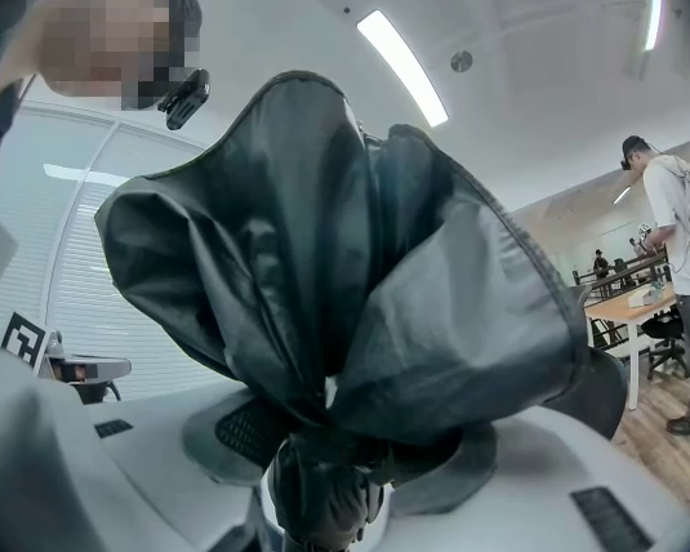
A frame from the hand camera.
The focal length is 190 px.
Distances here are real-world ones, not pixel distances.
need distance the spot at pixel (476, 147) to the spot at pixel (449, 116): It's about 0.53 m.
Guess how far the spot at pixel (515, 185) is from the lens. Looks like 1.75 m.
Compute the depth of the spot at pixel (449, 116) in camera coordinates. About 1.91 m from the camera.
